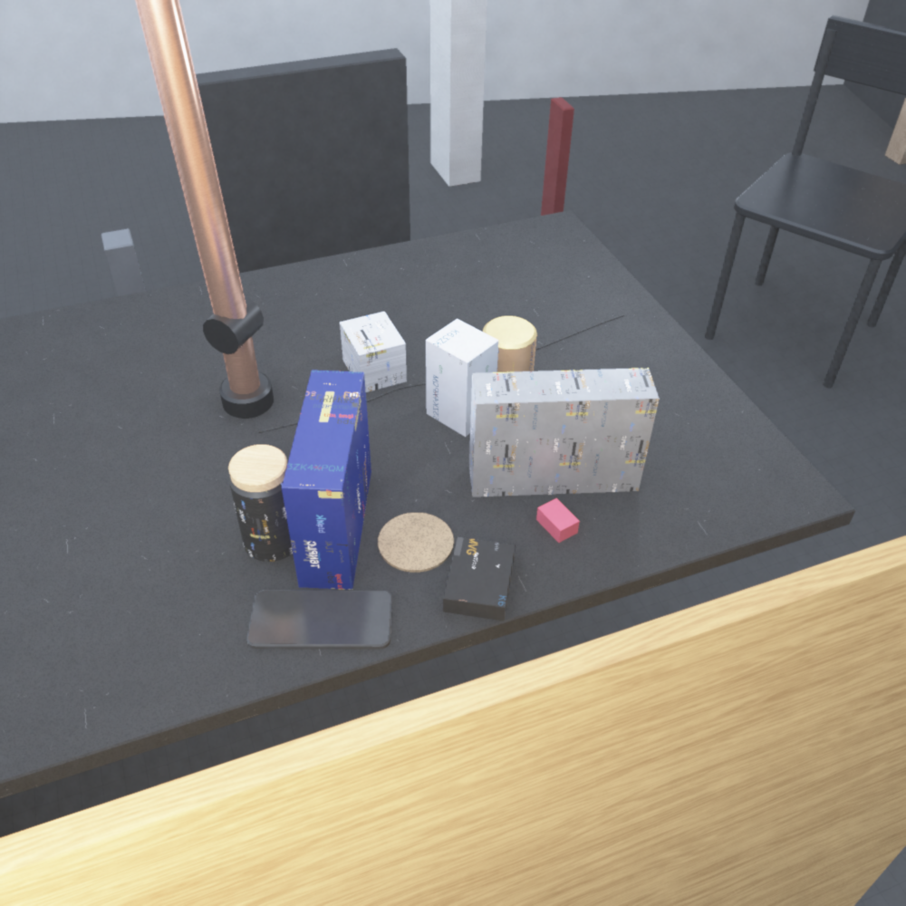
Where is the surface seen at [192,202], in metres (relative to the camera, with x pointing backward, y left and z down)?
(-1.057, 0.304, -0.292)

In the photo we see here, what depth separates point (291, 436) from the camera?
49.03 inches

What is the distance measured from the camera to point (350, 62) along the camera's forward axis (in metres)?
2.421

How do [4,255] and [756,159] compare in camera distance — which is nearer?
[4,255]

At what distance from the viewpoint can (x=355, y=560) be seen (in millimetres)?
1072

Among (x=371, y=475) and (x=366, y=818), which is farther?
(x=371, y=475)

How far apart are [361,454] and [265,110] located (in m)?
1.663

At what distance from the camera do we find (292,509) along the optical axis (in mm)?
965

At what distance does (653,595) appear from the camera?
210.6cm

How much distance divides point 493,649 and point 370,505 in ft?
3.074

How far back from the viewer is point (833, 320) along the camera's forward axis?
290.3 centimetres

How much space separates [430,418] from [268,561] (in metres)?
0.326

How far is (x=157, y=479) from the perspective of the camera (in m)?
1.182

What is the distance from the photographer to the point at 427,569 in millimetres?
1078

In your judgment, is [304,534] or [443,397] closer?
[304,534]

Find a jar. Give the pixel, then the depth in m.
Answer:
[261, 501], 1.006 m

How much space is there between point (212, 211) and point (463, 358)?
1.154 ft

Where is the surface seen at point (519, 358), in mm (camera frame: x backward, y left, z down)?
(-1233, -91, -129)
